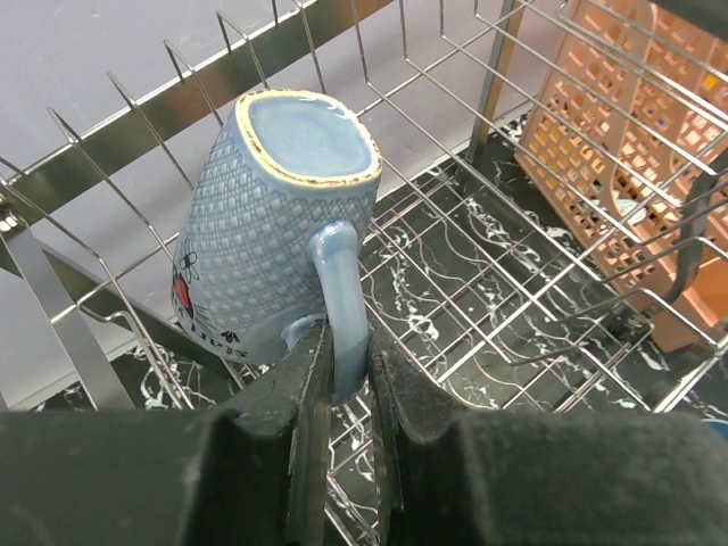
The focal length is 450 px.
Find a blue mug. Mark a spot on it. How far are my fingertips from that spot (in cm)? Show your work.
Where the fingertips would meet: at (350, 332), depth ≈ 14.9 cm
Blue mug: at (271, 233), depth ≈ 12.8 cm
Ahead = object depth - fingertip depth = 12.8 - 14.9 = -2.1 cm
Right of the fingertips ≈ -2.2 cm
Down from the fingertips ≈ -3.1 cm
Distance = √(ahead² + right² + down²) = √((-2.1)² + (-2.2)² + (-3.1)²) = 4.3 cm
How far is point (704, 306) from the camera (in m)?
0.445
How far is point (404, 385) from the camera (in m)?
0.090
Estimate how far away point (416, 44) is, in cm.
47.2
